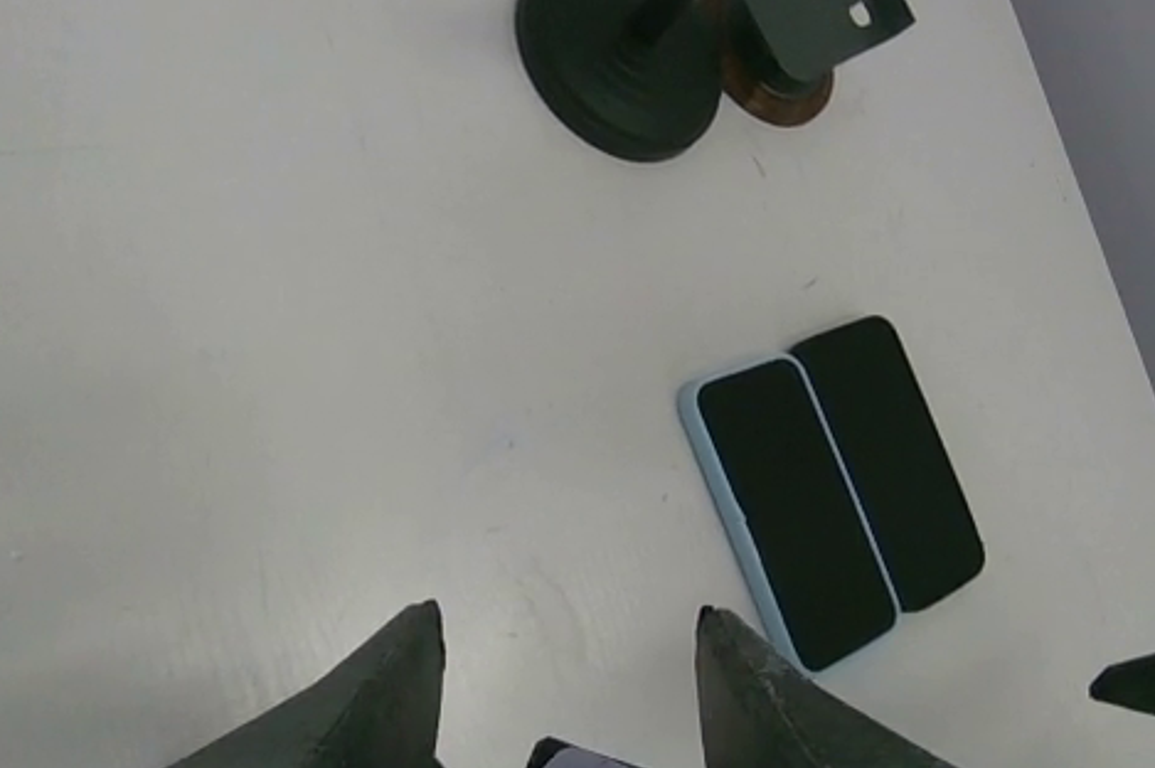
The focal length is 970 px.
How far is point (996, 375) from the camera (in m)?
0.57
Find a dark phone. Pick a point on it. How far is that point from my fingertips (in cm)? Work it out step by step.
Where the fingertips would meet: pixel (568, 629), depth ≈ 14.9 cm
Dark phone: pixel (860, 372), depth ≈ 50.0 cm
Ahead = object depth - fingertip depth = 50.0 - 14.9 = 35.1 cm
Right of the fingertips ≈ 14.7 cm
Down from the fingertips ≈ -9.2 cm
Total distance = √(ahead² + right² + down²) = √(35.1² + 14.7² + (-9.2)²) = 39.2 cm
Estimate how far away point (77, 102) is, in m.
0.34
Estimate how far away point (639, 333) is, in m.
0.45
